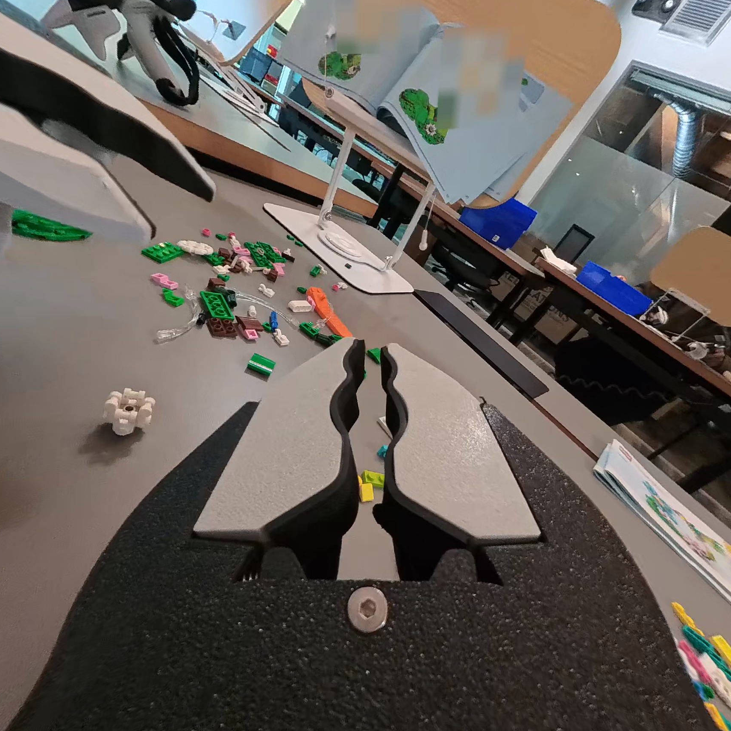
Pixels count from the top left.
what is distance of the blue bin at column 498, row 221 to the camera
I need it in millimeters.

It's roughly 1770 millimeters from the lens.

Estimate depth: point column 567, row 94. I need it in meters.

Maybe 0.386 meters.

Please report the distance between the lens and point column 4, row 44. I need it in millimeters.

It's about 120 millimeters away.

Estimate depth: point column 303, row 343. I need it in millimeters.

Looks like 288 millimeters.

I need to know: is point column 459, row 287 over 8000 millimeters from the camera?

no

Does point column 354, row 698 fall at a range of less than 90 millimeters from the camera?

yes

